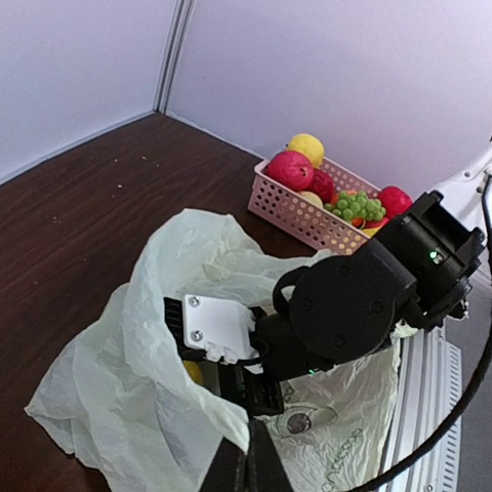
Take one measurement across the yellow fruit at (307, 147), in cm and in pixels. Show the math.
Real size ~ 7.0 cm
Opposite edges: (293, 138), (323, 158)
Apparent size = sqrt((323 - 293)**2 + (158 - 138)**2) = 36 px
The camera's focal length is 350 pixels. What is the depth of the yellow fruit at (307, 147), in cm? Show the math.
Distance = focal length * real size / apparent size = 350 * 7.0 / 36 = 68.1 cm
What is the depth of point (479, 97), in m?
0.560
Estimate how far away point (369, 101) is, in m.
0.672
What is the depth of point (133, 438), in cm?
23.2
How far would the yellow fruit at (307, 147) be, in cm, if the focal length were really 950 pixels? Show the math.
Distance = focal length * real size / apparent size = 950 * 7.0 / 36 = 184.7 cm
